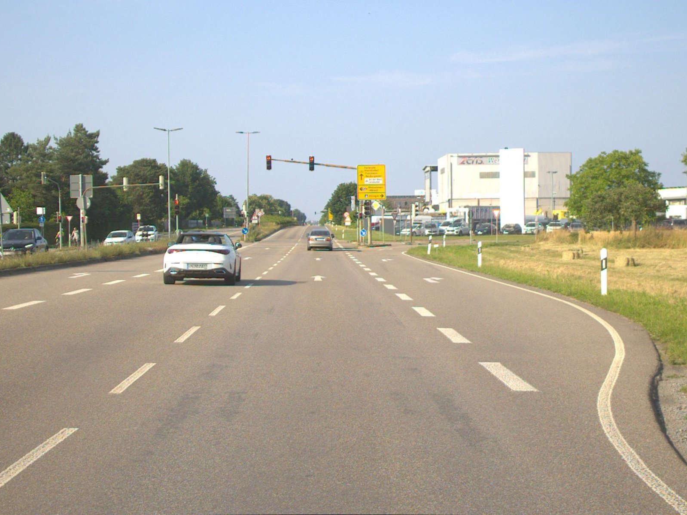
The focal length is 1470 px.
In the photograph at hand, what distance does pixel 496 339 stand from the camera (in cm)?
2054

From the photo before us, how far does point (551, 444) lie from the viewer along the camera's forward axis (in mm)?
10371

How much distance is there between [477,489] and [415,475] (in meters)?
0.53

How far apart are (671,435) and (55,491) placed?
16.2ft

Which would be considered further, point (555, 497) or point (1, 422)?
point (1, 422)

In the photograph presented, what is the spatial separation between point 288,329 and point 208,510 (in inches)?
545

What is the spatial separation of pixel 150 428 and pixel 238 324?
38.4 feet

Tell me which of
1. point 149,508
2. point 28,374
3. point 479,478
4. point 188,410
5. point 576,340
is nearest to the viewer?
point 149,508

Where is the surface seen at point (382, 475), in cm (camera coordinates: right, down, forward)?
(24, 132, 900)

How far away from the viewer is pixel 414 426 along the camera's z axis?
1126cm

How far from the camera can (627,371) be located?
16.1 meters

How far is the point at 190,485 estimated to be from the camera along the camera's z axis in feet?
28.0

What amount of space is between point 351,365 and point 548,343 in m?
4.45

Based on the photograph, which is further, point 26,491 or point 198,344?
point 198,344

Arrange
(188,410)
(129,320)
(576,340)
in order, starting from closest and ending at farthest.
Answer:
(188,410), (576,340), (129,320)

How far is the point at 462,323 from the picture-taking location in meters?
23.7

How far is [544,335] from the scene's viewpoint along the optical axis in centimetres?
2149

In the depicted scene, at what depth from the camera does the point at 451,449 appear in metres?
10.2

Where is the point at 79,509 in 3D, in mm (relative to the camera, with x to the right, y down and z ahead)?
(-1409, 1339, 7849)

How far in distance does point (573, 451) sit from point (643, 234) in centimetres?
7088

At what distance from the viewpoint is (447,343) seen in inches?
771

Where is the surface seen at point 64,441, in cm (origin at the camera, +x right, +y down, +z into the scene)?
(-194, 127, 1021)

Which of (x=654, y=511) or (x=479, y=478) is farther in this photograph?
(x=479, y=478)
